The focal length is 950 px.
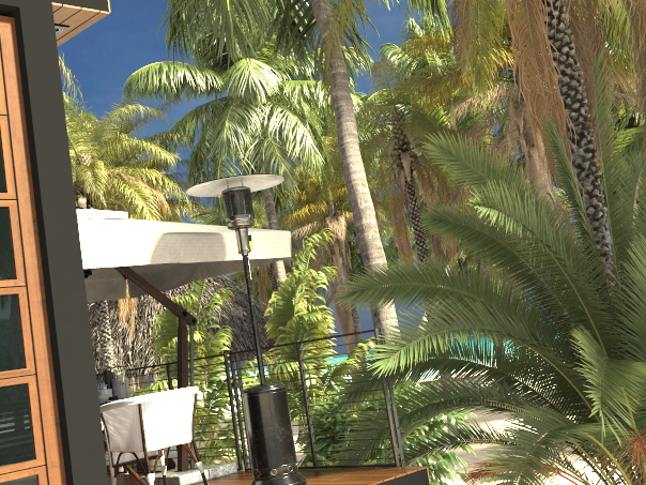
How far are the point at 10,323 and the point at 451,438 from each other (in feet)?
14.8

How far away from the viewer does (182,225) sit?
752 cm

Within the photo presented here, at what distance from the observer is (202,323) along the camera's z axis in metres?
17.5

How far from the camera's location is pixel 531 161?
21.7m

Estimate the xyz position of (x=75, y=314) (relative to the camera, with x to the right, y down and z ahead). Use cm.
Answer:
(-128, 37, 493)

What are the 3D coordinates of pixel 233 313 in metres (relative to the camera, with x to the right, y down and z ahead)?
(-2.43, 1.91, 25.86)

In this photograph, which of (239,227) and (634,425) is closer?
(239,227)

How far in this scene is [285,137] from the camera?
30.9m

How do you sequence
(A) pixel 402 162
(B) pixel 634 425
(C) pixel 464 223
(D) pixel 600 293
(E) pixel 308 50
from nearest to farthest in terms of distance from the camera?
1. (B) pixel 634 425
2. (D) pixel 600 293
3. (C) pixel 464 223
4. (E) pixel 308 50
5. (A) pixel 402 162

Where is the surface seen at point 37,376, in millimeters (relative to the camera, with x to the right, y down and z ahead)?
(-1433, 671, 4801)

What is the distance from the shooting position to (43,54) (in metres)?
5.07

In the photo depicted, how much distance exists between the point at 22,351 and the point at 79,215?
2688 mm

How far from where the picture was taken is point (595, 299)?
812cm

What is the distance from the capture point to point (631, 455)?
296 inches

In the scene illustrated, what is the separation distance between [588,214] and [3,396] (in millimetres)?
7320

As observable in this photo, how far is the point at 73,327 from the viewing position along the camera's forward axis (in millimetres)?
4910

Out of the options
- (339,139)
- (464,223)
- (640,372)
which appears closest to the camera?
(640,372)

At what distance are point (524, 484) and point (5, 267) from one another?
11.6 feet

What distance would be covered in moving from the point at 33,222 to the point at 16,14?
1.12 meters

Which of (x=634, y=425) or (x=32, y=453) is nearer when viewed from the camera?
(x=32, y=453)

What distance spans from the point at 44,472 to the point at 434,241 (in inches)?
817

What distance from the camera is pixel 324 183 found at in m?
24.3

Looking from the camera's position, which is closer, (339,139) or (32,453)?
(32,453)
